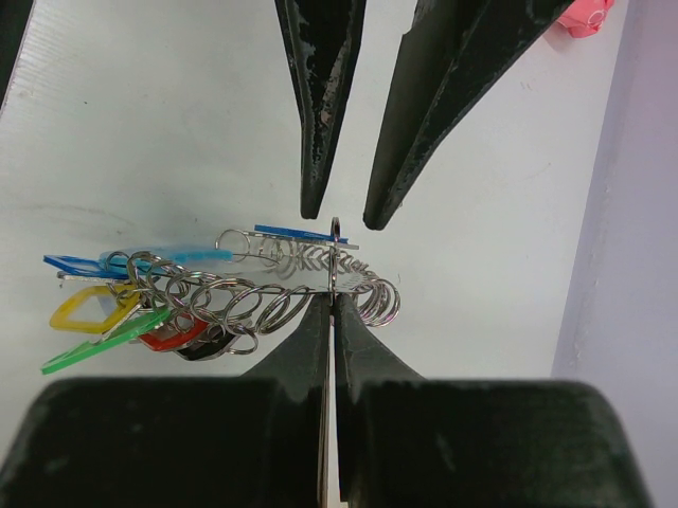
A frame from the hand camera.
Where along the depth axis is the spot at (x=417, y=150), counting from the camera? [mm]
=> 104
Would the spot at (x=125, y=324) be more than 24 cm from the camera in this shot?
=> no
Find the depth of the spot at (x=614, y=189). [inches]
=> 25
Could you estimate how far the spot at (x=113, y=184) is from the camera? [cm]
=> 23
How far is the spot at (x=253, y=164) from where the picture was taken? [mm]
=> 285
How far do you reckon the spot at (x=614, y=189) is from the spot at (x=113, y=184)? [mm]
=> 696
